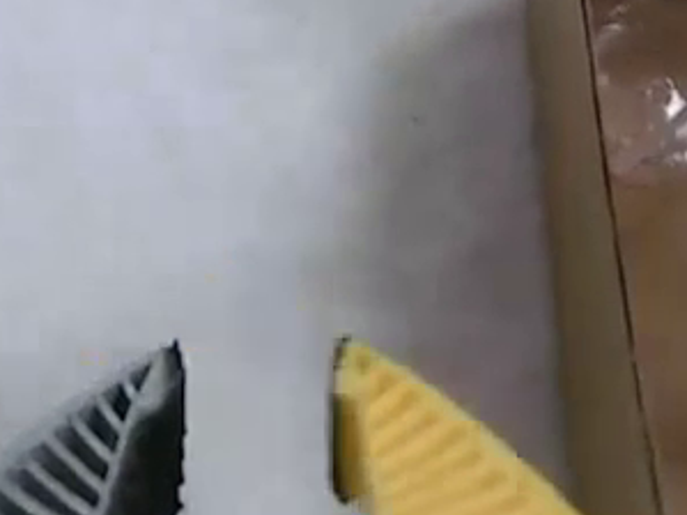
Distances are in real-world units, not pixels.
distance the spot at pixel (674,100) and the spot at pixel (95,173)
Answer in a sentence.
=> A string stretched from the spot at pixel (674,100) to the spot at pixel (95,173) would measure 11.7 cm.
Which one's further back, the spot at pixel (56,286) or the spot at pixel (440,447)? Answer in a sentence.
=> Of the spot at pixel (56,286) and the spot at pixel (440,447), the one farther from the camera is the spot at pixel (56,286).
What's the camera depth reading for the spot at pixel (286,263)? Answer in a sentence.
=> The distance between the camera and the spot at pixel (286,263) comes out to 20.2 cm.
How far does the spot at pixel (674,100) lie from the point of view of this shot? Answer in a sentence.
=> From the look of it, the spot at pixel (674,100) is 20.8 cm from the camera.
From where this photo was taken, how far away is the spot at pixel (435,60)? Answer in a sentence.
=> In camera coordinates, the spot at pixel (435,60) has a depth of 22.4 cm.
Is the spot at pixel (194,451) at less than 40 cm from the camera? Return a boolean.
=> True
